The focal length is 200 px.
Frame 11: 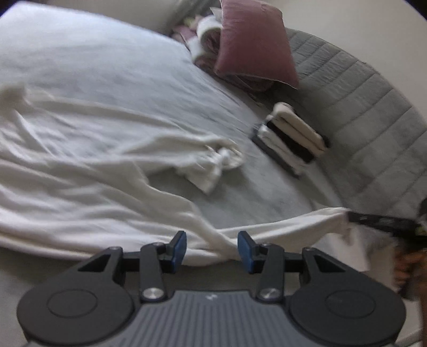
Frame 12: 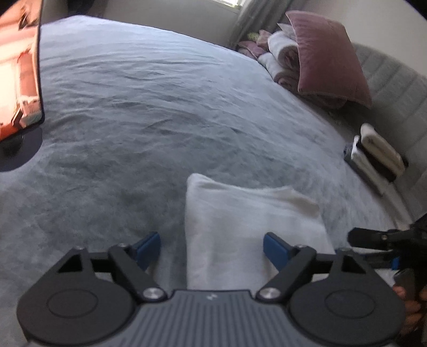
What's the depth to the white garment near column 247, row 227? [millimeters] 164 mm
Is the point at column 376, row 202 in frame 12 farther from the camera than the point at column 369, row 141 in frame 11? No
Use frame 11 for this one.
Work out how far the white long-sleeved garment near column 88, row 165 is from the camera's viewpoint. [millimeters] 189 mm
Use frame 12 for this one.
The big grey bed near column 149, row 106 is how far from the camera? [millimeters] 273 mm
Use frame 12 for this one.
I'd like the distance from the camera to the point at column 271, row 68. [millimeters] 995 mm
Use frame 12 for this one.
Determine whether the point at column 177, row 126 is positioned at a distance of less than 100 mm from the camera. No
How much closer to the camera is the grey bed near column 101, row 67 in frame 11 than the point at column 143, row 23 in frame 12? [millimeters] 1241 mm
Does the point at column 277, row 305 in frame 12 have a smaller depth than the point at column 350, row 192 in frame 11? Yes
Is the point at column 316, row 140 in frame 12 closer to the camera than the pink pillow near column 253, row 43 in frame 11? Yes
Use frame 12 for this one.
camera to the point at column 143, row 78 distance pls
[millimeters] 339 mm
